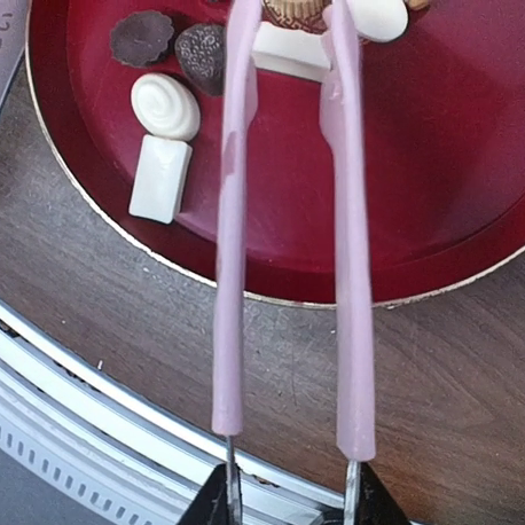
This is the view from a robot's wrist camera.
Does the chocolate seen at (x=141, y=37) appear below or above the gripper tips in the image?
The chocolate seen at (x=141, y=37) appears above the gripper tips in the image.

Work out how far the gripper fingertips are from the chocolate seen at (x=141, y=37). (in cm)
Around 17.9 centimeters, I'd say.

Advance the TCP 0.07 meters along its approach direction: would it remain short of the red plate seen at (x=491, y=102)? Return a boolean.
true

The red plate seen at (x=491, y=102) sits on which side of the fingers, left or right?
I'd say right.

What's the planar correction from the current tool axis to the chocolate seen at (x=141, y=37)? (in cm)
Go 6.6 centimeters left and 12.5 centimeters up.

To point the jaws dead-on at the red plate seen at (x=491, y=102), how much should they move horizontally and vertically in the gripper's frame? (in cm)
You'd move 9.9 centimeters right and 9.9 centimeters up.

